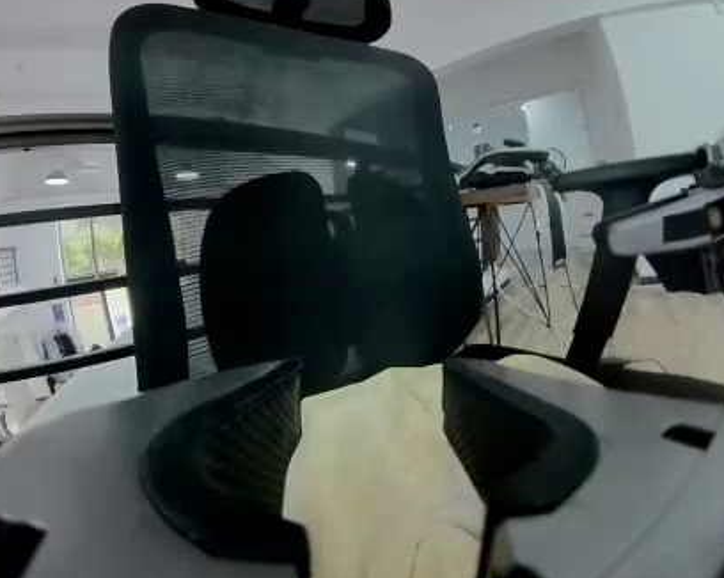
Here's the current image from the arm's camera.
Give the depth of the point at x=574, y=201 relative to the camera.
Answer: 297.2 centimetres
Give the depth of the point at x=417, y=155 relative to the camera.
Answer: 38.0 centimetres
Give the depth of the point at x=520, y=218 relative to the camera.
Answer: 353.4 centimetres
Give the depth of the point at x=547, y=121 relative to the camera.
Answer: 294.0 centimetres
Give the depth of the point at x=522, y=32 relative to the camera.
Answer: 137.4 centimetres
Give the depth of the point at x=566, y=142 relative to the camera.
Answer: 286.1 centimetres
